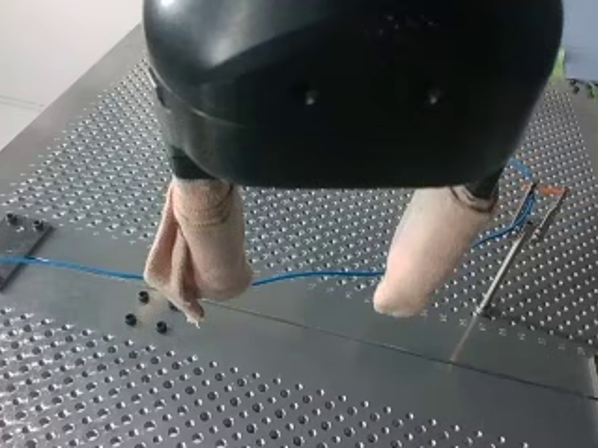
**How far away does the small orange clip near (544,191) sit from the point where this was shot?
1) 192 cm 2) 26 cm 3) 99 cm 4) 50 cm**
4)

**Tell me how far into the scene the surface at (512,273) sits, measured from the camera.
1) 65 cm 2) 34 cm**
1)

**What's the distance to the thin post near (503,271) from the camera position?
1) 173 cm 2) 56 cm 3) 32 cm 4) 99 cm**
2)

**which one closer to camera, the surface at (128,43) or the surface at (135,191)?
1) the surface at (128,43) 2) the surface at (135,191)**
2)

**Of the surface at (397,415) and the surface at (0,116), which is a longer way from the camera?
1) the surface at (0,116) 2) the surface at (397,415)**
1)

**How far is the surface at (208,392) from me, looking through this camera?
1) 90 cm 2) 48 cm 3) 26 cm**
2)

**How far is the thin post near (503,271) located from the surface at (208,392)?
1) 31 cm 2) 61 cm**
1)

